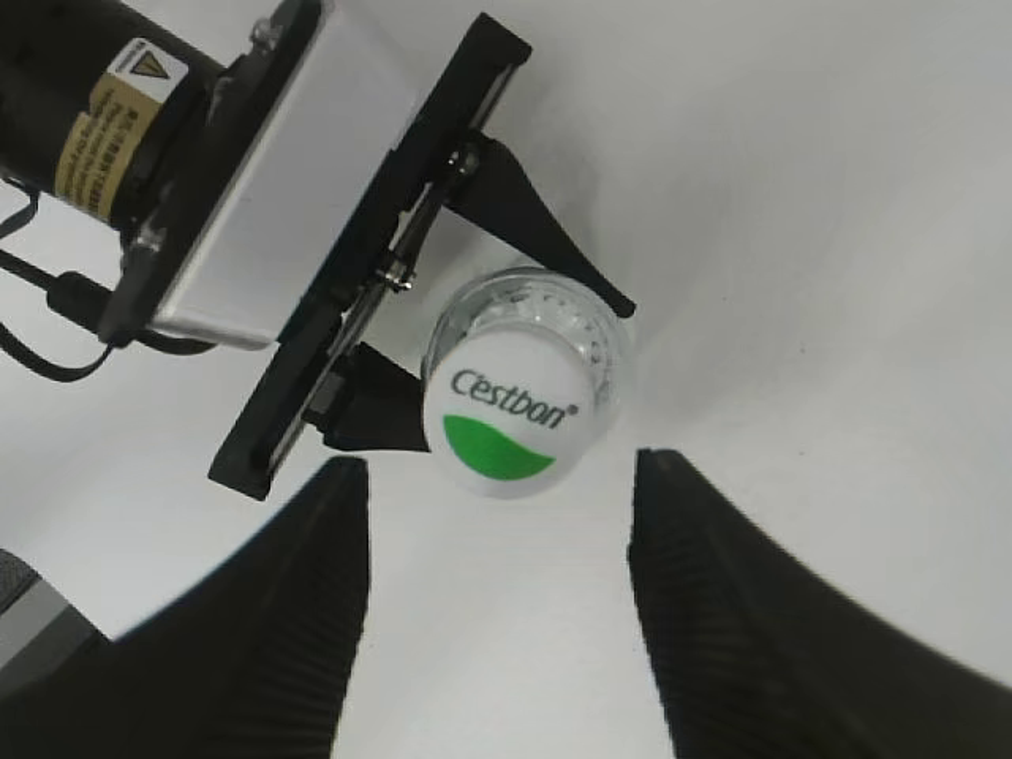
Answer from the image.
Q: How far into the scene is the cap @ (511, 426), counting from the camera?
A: Approximately 13 cm
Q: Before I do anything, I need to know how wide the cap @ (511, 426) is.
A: Approximately 3 cm
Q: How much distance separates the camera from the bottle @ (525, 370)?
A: Approximately 13 cm
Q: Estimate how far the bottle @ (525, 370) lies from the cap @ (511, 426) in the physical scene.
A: Approximately 1 cm
